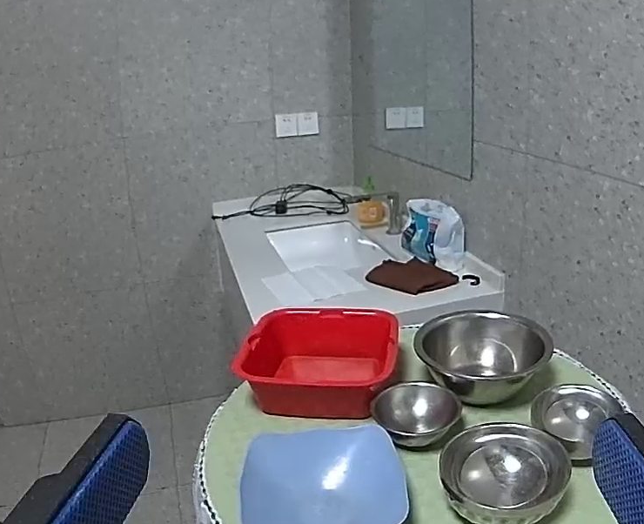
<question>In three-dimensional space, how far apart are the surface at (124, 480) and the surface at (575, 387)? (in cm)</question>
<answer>66.3 centimetres</answer>
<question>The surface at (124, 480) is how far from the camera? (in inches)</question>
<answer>4.0 inches</answer>
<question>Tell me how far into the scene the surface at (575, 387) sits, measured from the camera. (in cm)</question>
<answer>63.5 centimetres</answer>
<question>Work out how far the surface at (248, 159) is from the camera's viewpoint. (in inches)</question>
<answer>83.8 inches</answer>
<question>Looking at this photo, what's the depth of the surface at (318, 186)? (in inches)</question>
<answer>87.5 inches</answer>
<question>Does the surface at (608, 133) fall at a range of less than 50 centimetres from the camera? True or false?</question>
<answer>false</answer>
